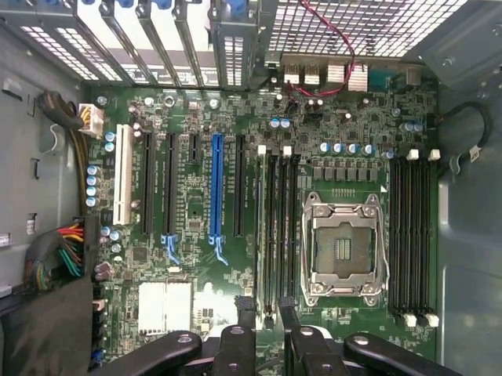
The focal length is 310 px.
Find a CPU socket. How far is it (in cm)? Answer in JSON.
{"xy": [346, 264], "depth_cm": 28.2}
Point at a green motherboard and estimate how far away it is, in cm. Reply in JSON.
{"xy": [220, 175], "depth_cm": 27.6}
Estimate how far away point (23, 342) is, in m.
0.170
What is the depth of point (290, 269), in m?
0.281
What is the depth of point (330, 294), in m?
0.278
